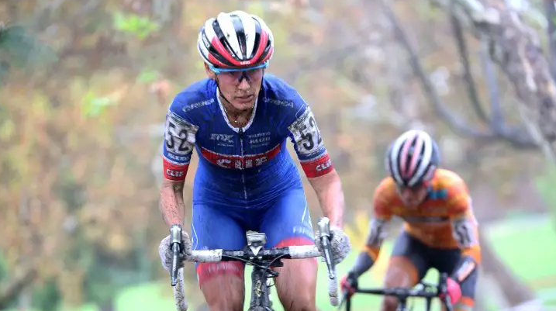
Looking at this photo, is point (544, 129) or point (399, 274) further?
point (544, 129)

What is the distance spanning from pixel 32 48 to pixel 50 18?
4.49 metres

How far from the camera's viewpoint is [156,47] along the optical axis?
96.8 ft

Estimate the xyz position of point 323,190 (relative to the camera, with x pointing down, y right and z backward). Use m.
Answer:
(0.21, 0.28, -9.80)

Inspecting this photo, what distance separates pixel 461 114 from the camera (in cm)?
4898

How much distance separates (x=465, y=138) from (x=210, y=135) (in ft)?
105

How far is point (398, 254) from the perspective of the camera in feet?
51.0

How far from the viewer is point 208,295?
9.19m

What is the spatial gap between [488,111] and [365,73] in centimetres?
534

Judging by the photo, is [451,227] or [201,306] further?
[201,306]

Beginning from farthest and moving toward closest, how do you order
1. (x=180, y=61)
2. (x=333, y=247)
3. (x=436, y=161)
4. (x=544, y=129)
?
(x=180, y=61) → (x=544, y=129) → (x=436, y=161) → (x=333, y=247)

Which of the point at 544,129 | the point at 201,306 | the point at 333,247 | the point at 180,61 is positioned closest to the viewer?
the point at 333,247

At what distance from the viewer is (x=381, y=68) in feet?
153

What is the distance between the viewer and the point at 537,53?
20.0m

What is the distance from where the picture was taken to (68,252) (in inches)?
1694

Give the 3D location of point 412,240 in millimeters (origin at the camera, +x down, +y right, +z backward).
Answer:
(842, 1324, -15809)

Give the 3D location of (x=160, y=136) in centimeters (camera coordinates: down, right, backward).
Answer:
(-47, -294, -4023)

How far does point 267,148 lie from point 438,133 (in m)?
37.9

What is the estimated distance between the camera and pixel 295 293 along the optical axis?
897cm

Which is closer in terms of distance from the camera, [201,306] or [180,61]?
[180,61]

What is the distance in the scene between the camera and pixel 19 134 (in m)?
37.6

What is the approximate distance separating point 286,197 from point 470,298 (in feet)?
14.8

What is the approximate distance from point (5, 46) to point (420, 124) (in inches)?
692
